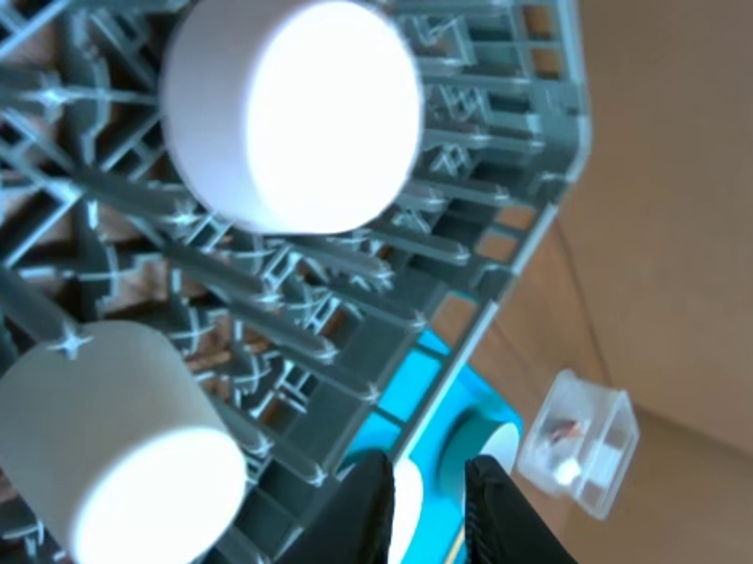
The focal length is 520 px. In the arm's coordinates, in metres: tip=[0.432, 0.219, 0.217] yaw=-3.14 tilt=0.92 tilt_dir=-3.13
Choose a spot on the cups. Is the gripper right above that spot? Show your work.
Cups: at (116, 450)
Spot straight below the gripper: (19, 231)
Error right in the picture ≈ -0.016 m, ignoring height (the point only appears right of the landing spot because of the viewpoint)
Error up in the picture ≈ -0.050 m
Picture right, in the arm's axes = (cos(yaw), sin(yaw)) = (cos(-3.14), sin(-3.14)) = (-1.000, -0.002)
Picture up, in the arm's axes = (-sin(yaw), cos(yaw)) = (0.002, -1.000)
Move = error right × picture right + error up × picture up = -0.016 × (-1.000, -0.002) + (-0.050) × (0.002, -1.000) = (0.016, 0.050) m
New position = tip + move = (0.432, 0.219) + (0.016, 0.050) = (0.448, 0.269) m
Length of the move = √(0.016² + 0.050²) = 0.052 m
Lined up (within 0.02 m)? 0.052 ≥ 0.02, so no
